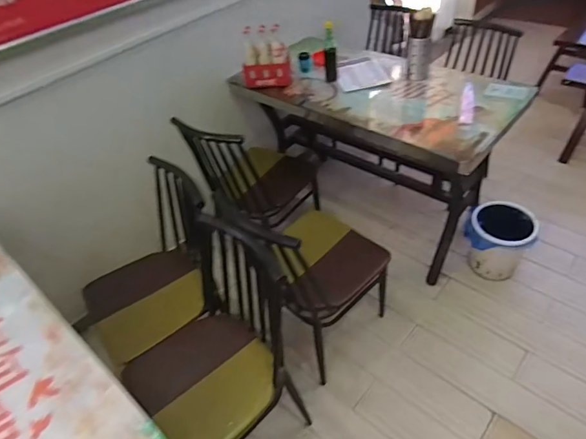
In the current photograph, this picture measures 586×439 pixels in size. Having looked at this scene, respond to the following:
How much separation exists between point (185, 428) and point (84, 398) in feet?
1.28

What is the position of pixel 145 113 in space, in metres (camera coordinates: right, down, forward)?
(-0.626, -0.451, 1.815)

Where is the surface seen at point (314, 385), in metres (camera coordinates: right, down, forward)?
(0.085, 0.648, 1.637)

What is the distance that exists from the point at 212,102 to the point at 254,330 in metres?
1.11

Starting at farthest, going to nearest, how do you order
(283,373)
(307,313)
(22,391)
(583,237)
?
(583,237) → (307,313) → (283,373) → (22,391)

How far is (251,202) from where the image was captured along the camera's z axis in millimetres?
1787

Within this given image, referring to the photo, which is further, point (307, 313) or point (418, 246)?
point (418, 246)

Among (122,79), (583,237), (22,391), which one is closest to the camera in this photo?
(22,391)

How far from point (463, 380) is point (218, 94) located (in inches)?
63.86

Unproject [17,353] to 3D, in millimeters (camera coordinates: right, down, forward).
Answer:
(-653, 319, 1029)

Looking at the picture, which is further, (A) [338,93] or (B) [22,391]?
(A) [338,93]

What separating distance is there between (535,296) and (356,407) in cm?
95.3

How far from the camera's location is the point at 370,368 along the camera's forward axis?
1.69m

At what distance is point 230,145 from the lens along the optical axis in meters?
1.60

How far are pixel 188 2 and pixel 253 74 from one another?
36.0 cm

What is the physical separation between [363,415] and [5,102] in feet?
5.38

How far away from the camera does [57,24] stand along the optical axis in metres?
1.39

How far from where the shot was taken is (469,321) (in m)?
1.82

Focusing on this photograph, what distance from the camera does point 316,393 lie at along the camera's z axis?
1625mm

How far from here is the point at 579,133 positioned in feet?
7.23

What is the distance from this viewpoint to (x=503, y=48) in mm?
1903

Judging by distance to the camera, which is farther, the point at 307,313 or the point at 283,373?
the point at 307,313

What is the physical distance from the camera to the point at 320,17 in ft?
7.39
